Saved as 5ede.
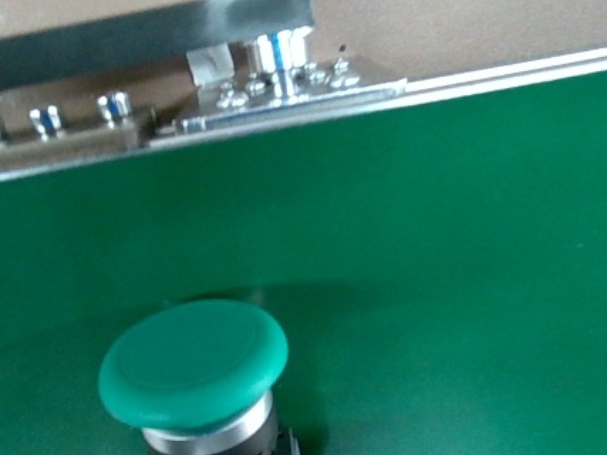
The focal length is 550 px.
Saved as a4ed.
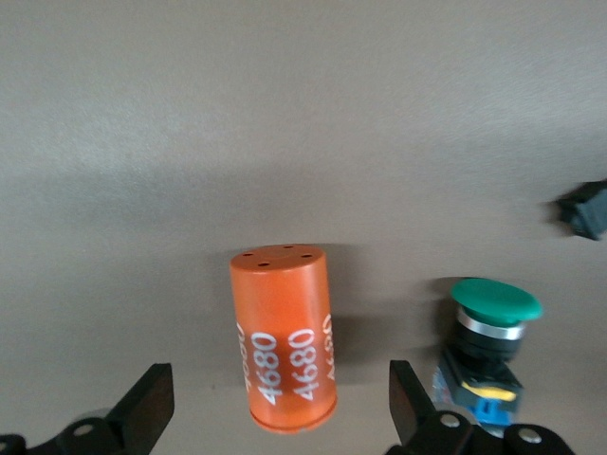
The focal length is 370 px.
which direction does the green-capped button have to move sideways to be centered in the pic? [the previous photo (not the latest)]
Right

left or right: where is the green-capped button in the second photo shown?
Right

